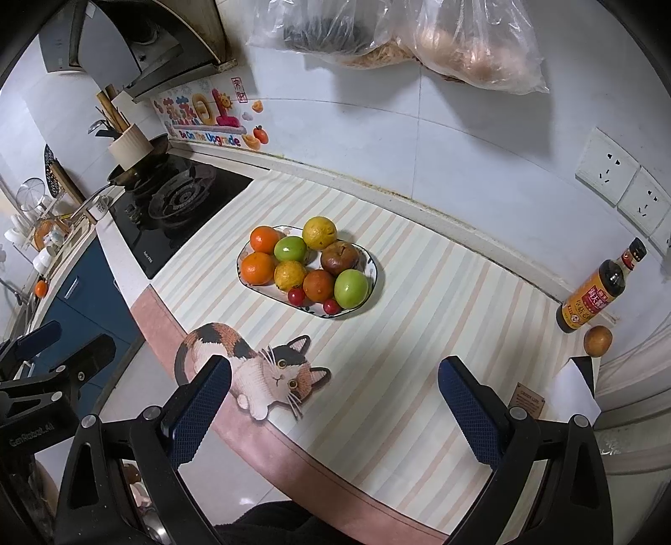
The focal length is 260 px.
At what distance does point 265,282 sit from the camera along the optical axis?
1.553ft

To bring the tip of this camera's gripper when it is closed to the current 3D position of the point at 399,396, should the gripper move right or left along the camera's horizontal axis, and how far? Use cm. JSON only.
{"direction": "right", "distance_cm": 9.9}

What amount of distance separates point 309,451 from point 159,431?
335 mm

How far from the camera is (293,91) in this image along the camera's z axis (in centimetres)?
42.7

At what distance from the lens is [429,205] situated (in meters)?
0.48

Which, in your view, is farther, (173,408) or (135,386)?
(135,386)

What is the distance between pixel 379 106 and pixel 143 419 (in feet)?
1.59

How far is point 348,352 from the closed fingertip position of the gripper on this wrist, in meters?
0.29

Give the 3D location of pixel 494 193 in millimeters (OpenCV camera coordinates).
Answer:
(272, -154, 359)

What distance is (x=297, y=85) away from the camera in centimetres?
41.0

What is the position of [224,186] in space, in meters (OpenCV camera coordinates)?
(-0.322, -0.292, 0.685)

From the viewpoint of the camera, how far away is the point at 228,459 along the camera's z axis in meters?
0.95

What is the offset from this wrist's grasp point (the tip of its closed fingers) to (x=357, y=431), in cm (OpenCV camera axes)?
(3.4, 18.0, 21.0)

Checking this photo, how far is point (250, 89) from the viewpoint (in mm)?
477

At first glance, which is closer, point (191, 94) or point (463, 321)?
point (463, 321)

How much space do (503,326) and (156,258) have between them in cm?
80.8

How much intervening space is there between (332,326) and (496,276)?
33.1 centimetres

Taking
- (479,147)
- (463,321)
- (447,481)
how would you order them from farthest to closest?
(463,321) → (479,147) → (447,481)

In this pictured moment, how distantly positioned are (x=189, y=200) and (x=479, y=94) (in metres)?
0.73

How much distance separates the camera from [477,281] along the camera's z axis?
43.8cm

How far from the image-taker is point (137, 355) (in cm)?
126.8

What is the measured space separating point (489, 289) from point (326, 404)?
35.4 cm

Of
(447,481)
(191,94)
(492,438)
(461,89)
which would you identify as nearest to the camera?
(492,438)

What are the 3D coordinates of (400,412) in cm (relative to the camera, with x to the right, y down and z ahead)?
(10.0, 19.0, 34.7)

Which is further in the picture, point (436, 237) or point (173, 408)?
point (436, 237)

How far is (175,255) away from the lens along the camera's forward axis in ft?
1.87

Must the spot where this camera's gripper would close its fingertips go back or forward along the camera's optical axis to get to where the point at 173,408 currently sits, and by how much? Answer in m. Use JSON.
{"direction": "back", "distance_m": 0.058}
